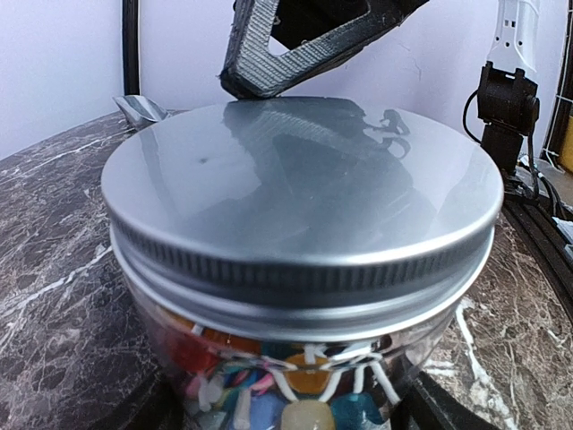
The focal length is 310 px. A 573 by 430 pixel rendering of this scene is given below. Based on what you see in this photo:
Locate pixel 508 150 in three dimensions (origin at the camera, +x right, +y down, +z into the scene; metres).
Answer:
(0.314, -0.090, 0.331)

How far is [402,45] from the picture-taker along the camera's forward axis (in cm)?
50.7

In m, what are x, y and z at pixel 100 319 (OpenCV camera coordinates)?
(-0.095, 0.055, 0.139)

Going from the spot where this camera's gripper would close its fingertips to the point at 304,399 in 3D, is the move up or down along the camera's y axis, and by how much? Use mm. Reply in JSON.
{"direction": "up", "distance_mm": 17}

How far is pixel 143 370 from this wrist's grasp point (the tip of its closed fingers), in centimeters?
7.0

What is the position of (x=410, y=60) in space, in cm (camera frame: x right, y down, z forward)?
(26.1, -30.8, 51.7)

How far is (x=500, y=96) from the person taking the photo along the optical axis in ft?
0.991

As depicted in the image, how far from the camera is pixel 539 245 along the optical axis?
217 mm

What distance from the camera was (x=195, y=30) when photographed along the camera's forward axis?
0.590m

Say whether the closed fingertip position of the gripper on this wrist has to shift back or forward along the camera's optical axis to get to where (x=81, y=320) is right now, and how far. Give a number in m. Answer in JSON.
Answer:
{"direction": "forward", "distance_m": 0.044}

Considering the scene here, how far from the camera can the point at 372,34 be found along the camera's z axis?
10.3cm

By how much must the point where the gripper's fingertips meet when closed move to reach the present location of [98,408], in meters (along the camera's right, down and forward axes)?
(-0.079, 0.027, 0.005)

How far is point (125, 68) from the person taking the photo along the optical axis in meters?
0.638

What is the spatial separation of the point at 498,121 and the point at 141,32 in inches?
30.29

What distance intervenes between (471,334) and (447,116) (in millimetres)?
547

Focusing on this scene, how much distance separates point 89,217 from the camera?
226mm

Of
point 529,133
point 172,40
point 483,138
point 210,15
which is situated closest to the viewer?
point 529,133

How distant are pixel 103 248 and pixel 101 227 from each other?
30mm

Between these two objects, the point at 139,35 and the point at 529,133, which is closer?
the point at 529,133

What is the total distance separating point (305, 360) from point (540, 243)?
0.989 feet

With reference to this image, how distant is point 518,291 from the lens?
0.552 feet

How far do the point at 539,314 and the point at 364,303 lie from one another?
20.1 cm

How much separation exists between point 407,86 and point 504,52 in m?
0.268

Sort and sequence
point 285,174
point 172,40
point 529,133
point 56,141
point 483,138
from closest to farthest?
point 285,174 < point 529,133 < point 483,138 < point 56,141 < point 172,40

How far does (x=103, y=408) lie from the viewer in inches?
3.84

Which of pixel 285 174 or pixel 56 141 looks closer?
pixel 285 174

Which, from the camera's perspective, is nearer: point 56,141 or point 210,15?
point 56,141
